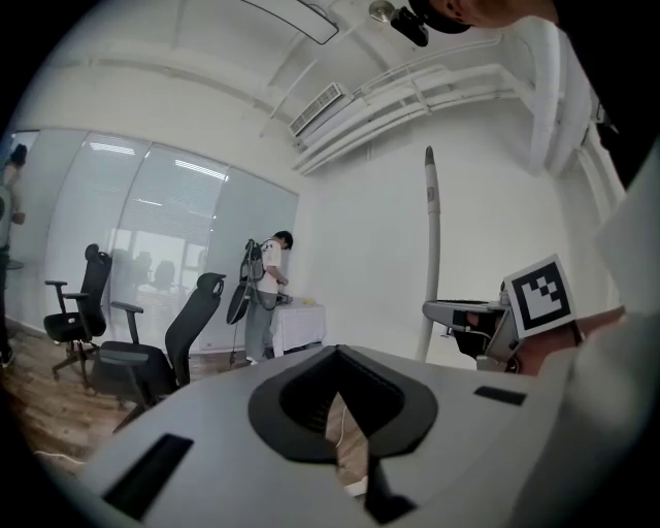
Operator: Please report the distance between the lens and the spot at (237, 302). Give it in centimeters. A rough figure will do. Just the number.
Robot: 135
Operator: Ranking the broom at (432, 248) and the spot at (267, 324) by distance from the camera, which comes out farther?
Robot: spot at (267, 324)
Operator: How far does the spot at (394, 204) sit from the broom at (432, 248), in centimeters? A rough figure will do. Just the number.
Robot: 141
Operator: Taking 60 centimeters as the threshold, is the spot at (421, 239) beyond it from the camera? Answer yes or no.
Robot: Yes
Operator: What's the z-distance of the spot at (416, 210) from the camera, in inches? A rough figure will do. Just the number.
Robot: 49
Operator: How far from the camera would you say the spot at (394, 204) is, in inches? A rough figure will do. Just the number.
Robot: 56
